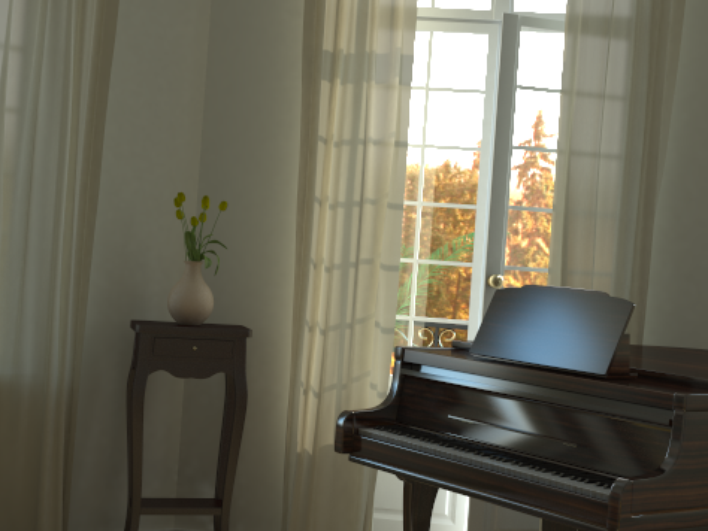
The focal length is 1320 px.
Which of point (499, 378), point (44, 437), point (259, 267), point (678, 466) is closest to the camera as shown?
point (678, 466)

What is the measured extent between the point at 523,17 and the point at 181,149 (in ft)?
5.80

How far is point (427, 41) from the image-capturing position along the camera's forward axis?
6.64m

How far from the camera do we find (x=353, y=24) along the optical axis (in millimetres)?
6203

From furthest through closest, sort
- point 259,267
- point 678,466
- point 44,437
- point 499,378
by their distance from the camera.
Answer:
1. point 259,267
2. point 44,437
3. point 499,378
4. point 678,466

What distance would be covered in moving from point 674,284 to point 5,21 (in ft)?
10.5

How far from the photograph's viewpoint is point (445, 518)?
662 centimetres

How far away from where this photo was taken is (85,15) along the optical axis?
5.98 metres

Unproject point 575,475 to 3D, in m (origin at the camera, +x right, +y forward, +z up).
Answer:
(0.71, 4.19, -0.67)

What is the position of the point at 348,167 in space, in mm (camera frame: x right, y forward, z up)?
(-22, 6210, 458)

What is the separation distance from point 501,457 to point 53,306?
2.40 metres

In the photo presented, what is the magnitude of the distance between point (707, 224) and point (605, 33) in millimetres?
1008

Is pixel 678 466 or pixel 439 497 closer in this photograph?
pixel 678 466

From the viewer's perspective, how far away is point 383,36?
6.18m

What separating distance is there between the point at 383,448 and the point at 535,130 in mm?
2129

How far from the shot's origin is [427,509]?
520cm

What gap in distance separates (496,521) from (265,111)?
227cm

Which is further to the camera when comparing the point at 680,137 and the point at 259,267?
the point at 259,267

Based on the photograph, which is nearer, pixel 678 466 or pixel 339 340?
pixel 678 466

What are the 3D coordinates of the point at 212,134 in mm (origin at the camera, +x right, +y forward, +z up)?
(-684, 6531, 639)

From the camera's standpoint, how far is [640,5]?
596 cm

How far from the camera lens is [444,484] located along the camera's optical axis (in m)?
4.53

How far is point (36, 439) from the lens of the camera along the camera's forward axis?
236 inches
